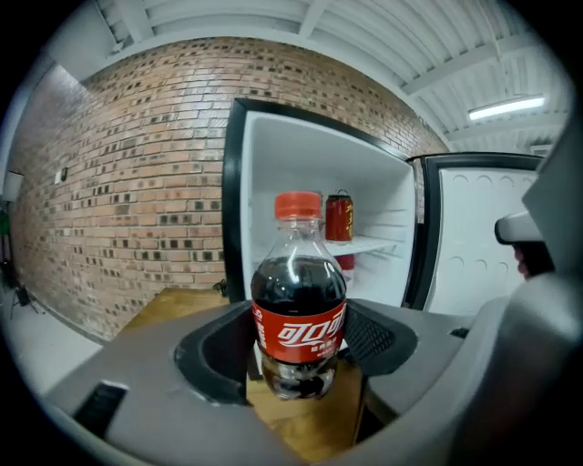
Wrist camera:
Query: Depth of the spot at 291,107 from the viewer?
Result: 6.1 inches.
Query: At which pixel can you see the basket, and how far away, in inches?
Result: This photo doesn't show any basket.
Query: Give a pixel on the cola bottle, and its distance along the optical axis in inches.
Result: 300,314, 2.9 inches
